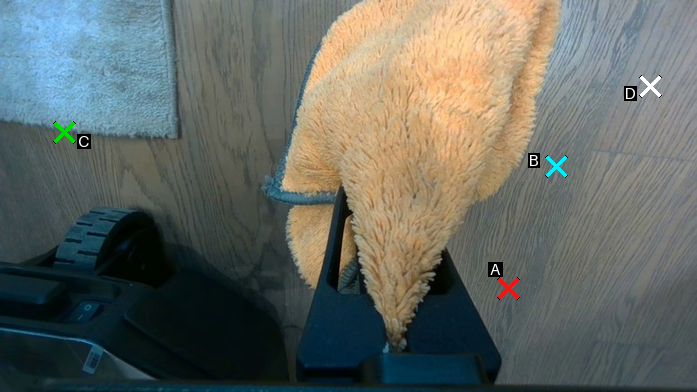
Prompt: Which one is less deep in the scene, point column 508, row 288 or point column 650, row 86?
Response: That would be point column 650, row 86.

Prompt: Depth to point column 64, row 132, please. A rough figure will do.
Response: About 48 centimetres.

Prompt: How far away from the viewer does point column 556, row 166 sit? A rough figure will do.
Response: Roughly 46 centimetres.

